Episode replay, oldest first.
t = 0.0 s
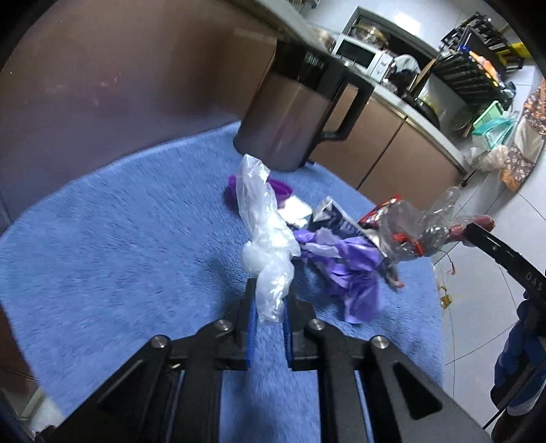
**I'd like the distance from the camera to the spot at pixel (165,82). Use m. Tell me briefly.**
Looks like 0.215 m.

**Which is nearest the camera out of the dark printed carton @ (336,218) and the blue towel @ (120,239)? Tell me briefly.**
Closer: the blue towel

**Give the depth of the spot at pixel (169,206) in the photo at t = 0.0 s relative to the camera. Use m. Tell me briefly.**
I'd say 0.217 m.

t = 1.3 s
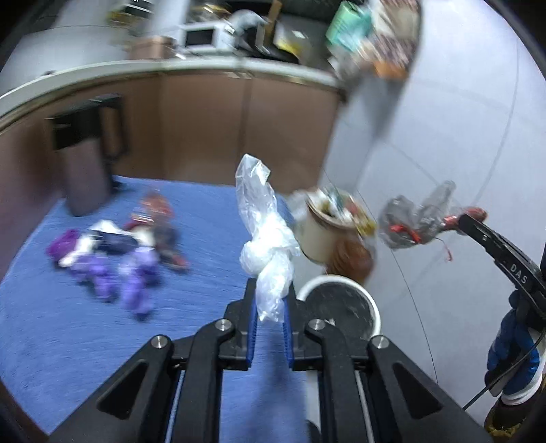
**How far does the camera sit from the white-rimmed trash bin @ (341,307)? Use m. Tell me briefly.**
0.604 m from the camera.

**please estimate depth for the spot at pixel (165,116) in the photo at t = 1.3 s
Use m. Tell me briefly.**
It's 0.868 m away.

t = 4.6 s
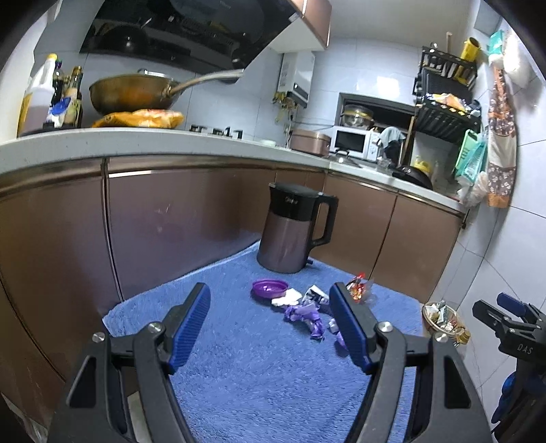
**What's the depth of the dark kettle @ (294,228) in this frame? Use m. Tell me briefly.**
About 0.556 m from the camera.

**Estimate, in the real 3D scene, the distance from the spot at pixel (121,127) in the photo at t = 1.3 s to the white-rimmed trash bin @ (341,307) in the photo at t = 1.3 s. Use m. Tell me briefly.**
Straight line: 0.759 m.

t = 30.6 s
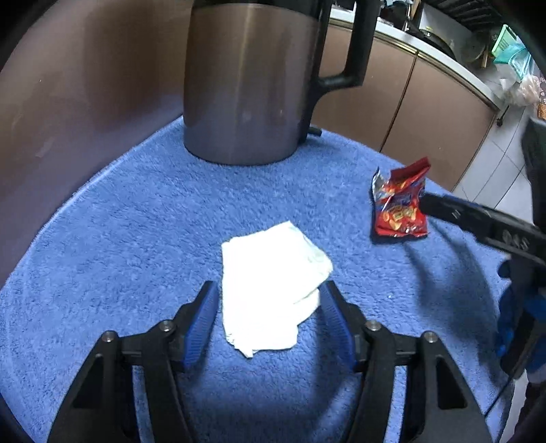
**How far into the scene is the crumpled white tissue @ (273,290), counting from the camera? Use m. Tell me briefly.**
0.117 m, roughly.

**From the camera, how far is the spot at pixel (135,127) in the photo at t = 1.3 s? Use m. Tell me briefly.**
I'd say 0.674 m.

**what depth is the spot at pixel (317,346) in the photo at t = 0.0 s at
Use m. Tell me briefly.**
Looks like 0.068 m.

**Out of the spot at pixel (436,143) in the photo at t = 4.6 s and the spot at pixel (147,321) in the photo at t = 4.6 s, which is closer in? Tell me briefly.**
Should be the spot at pixel (147,321) in the photo at t = 4.6 s.

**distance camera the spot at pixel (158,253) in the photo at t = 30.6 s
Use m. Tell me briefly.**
About 0.132 m from the camera.

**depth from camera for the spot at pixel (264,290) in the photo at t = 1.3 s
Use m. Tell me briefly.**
Approximately 0.107 m.

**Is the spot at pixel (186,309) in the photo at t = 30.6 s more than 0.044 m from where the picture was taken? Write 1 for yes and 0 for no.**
1

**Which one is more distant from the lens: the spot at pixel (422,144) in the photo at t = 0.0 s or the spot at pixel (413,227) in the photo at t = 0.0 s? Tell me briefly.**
The spot at pixel (422,144) in the photo at t = 0.0 s is deeper.

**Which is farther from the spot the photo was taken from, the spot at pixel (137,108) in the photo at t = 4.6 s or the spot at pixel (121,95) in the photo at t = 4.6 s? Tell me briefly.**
My answer is the spot at pixel (137,108) in the photo at t = 4.6 s.

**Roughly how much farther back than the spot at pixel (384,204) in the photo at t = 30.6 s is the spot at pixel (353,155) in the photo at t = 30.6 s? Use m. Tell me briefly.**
Approximately 0.089 m.

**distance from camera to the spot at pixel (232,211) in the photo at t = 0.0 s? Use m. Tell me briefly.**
Somewhere near 0.252 m.

